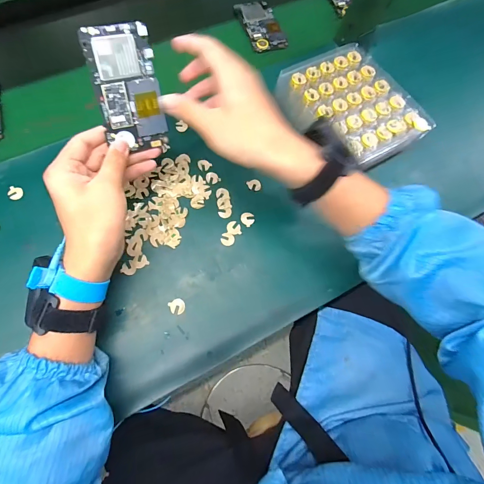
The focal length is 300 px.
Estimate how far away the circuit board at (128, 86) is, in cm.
31.9
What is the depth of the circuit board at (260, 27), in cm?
54.8
